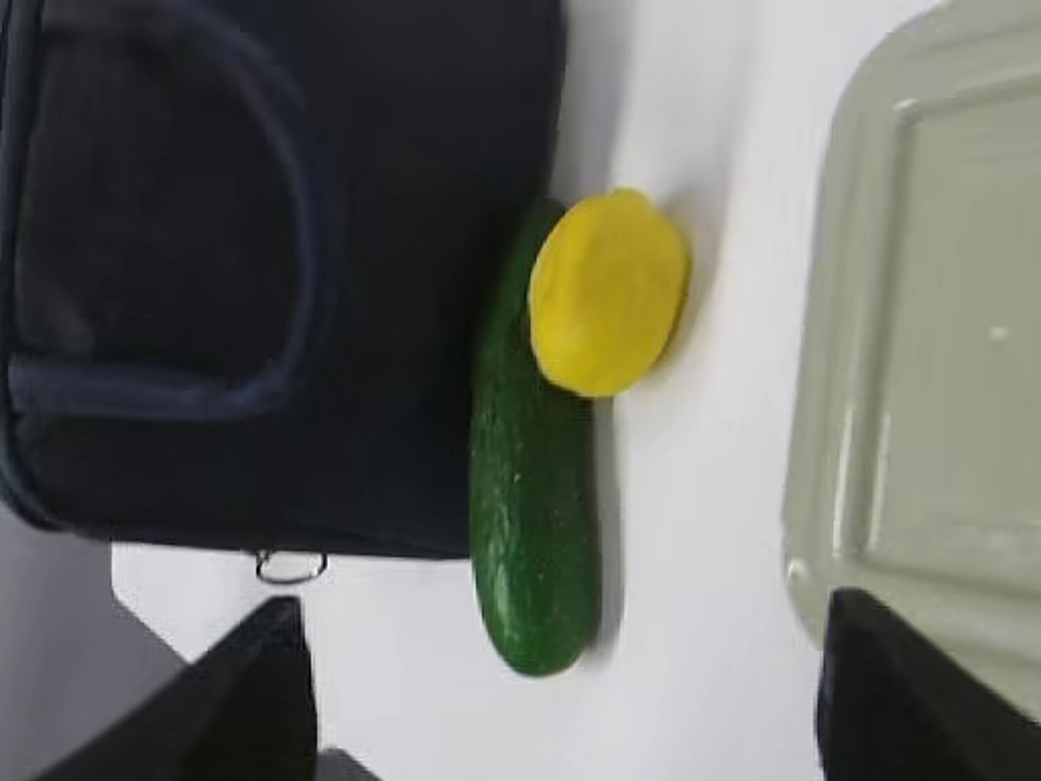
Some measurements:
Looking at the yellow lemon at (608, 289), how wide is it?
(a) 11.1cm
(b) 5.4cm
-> (b) 5.4cm
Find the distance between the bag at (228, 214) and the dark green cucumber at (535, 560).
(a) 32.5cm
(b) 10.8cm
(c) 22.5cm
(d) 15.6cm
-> (d) 15.6cm
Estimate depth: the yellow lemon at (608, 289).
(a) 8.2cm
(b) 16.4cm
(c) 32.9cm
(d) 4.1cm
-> (c) 32.9cm
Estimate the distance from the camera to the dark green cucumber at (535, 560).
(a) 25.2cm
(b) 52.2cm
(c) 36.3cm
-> (c) 36.3cm
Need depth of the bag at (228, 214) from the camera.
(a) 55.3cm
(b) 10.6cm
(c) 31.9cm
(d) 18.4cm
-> (c) 31.9cm
